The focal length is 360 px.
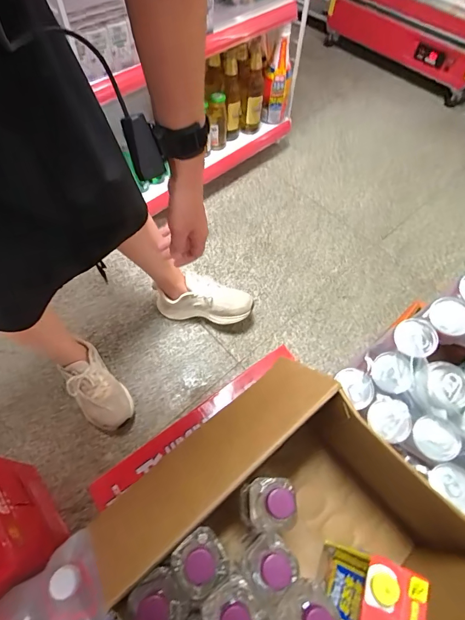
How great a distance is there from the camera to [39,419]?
0.83 metres

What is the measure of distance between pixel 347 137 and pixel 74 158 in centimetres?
124.9

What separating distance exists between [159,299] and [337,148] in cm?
96.1

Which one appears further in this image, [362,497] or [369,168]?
[369,168]

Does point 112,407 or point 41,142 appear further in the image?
point 112,407

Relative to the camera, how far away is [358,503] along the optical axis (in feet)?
1.86

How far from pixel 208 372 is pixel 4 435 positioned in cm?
49.0

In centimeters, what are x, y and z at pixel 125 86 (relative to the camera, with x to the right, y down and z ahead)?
(-30.0, -62.0, 97.1)

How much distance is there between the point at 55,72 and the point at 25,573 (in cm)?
68.9

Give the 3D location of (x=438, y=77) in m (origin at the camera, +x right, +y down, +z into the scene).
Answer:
(0.839, -0.949, 1.472)

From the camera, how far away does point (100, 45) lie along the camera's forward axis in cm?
72.0

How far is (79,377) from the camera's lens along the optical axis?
0.78 meters

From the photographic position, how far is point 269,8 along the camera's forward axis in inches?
38.91

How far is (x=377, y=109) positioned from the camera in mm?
1553

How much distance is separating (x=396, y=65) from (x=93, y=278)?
1.62 meters

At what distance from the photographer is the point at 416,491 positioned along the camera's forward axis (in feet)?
1.40

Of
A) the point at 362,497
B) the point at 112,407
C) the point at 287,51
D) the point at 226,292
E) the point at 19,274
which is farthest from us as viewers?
the point at 287,51

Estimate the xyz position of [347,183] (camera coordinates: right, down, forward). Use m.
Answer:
(0.411, -0.457, 1.293)

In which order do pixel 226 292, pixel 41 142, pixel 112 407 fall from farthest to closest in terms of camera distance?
pixel 226 292, pixel 112 407, pixel 41 142

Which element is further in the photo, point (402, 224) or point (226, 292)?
point (402, 224)

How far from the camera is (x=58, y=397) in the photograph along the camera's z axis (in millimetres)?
850

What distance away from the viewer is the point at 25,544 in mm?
535

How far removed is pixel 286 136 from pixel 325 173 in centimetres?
19.9
